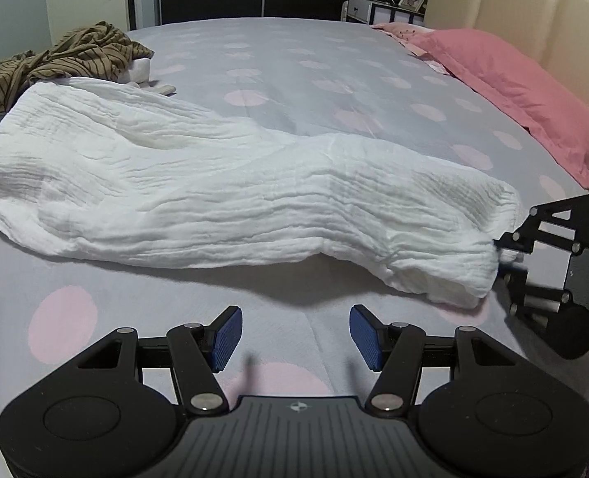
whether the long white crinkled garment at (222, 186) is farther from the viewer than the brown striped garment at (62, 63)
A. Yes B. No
B

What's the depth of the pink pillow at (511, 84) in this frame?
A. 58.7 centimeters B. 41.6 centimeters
A

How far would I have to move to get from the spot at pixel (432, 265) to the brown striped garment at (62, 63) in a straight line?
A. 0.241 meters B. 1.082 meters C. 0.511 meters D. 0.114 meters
C

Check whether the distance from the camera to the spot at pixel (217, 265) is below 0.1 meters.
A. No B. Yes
A

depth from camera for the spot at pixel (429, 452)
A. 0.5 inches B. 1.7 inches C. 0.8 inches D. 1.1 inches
B

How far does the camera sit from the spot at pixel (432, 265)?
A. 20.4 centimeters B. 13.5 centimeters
A

